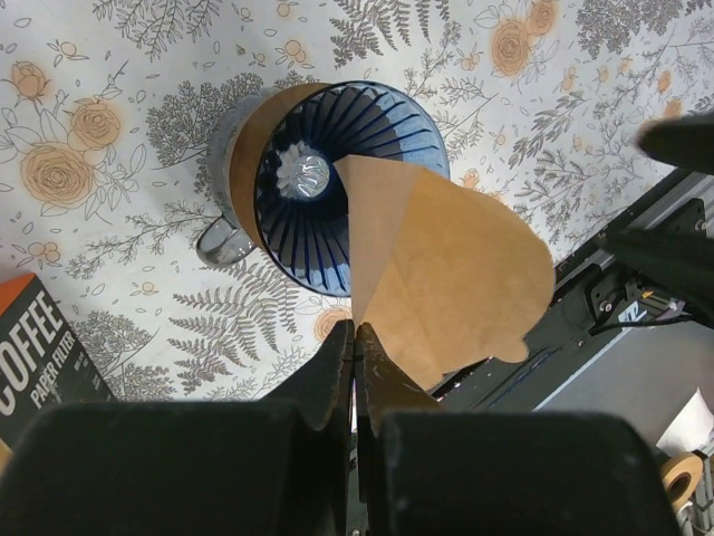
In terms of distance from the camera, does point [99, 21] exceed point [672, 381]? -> No.
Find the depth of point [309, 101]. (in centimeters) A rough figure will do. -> About 17 centimeters.
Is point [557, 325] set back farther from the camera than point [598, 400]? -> No.
